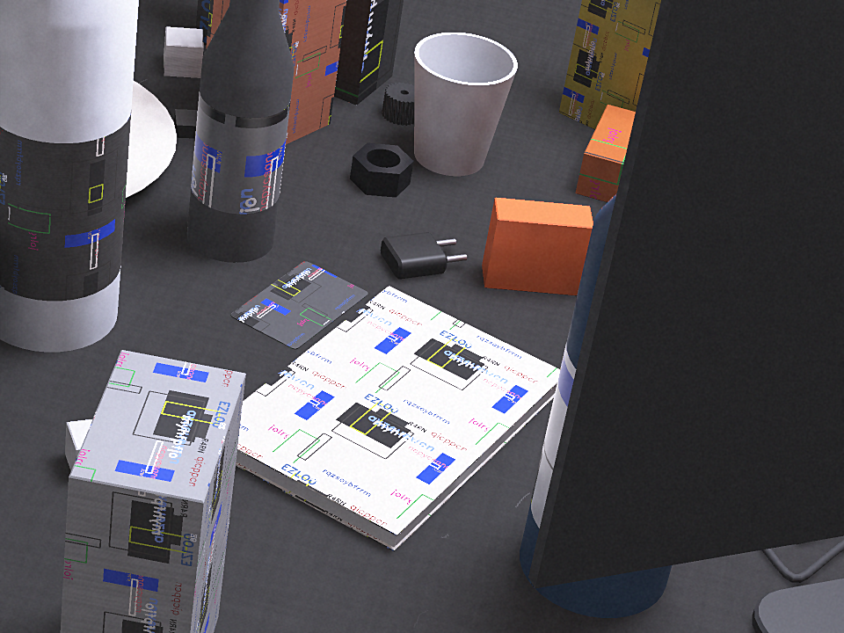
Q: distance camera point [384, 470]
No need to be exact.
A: 1.3 m
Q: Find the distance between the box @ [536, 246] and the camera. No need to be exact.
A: 1.4 m
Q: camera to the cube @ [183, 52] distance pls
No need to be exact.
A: 1.6 m
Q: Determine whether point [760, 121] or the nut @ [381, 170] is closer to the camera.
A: Point [760, 121]
